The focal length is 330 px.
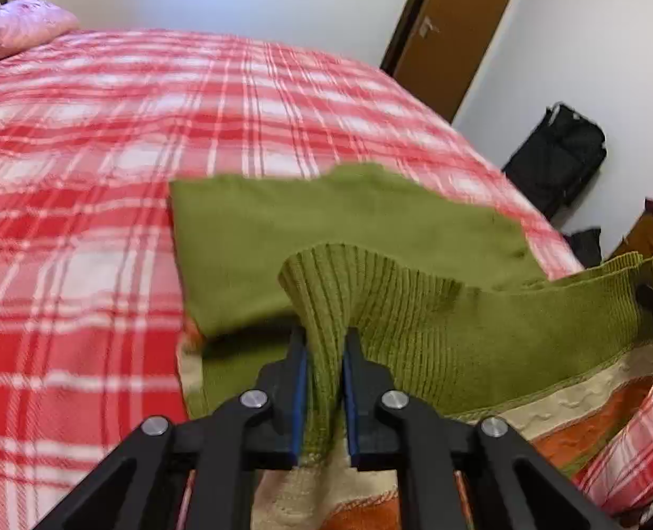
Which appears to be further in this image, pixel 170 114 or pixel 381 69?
pixel 381 69

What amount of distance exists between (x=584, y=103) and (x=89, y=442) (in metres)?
2.567

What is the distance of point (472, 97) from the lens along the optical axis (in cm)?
244.2

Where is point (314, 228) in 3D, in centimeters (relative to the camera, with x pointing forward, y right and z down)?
(29.0, -1.1, -3.3)

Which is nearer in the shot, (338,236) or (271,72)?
(338,236)

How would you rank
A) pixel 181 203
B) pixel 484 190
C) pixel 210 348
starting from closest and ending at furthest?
1. pixel 210 348
2. pixel 181 203
3. pixel 484 190

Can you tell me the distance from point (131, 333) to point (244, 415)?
0.472 ft

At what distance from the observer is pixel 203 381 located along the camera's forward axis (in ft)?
0.534

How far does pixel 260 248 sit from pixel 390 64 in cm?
245.6

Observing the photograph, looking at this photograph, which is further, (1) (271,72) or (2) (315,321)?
(1) (271,72)

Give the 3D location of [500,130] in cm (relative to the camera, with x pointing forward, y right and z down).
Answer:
(223.1, 144.1, -110.5)

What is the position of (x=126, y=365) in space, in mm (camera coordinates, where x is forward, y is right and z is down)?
(157, -117, 60)

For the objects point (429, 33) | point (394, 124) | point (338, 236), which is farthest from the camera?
point (429, 33)

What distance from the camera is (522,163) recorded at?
6.047 ft

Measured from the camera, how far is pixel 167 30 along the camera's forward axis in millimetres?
931

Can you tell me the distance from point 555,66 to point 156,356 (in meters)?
2.748

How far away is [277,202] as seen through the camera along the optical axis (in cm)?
30.1

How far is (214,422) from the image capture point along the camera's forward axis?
0.067m

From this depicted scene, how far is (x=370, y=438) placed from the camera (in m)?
0.069

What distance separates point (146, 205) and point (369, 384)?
0.834 ft

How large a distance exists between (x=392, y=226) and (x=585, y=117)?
2112mm

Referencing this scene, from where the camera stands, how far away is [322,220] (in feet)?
0.994

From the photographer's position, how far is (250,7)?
158.7cm
